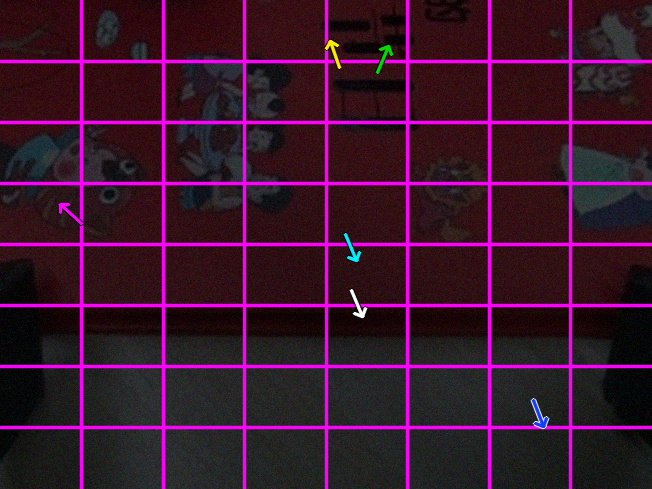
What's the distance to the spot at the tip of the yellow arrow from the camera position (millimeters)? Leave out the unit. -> 104
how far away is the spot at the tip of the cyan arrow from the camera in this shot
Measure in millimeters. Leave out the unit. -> 86
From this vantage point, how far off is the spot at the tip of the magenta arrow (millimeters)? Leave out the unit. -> 85
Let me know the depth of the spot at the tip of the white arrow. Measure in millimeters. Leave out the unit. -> 89
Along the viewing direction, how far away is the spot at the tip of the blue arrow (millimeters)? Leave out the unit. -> 97
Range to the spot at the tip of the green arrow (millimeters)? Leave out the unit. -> 105
